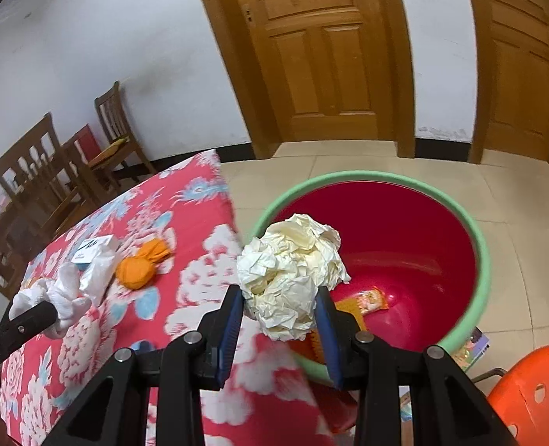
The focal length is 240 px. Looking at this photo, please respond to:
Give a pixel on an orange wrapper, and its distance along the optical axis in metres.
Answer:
(370, 302), 0.385 metres

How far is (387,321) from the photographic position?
0.364 metres

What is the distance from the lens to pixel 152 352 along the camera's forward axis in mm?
68

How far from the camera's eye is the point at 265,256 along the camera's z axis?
11.3cm

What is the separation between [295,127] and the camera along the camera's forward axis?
4.972 ft

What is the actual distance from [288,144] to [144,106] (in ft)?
3.746

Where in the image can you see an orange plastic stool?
(542,397)

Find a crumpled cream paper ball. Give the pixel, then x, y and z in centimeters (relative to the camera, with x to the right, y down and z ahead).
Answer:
(292, 272), at (0.8, 2.4, 11.3)

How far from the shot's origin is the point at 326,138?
4.896 ft

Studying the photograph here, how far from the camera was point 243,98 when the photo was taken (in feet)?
4.127

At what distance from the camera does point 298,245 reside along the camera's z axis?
12.4 cm

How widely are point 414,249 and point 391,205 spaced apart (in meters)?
0.078

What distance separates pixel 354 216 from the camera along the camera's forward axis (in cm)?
31.9

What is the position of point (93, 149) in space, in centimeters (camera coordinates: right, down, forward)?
(-178.1, -74.3, 178.9)

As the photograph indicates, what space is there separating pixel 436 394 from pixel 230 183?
57.48 inches

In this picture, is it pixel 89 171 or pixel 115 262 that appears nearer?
pixel 115 262

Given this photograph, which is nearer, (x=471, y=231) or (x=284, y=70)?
(x=471, y=231)

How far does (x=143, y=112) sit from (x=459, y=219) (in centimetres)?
198.0

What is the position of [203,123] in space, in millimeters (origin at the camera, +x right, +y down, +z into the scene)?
(-478, -672, 1477)

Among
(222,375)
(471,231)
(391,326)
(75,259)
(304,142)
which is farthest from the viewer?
(304,142)
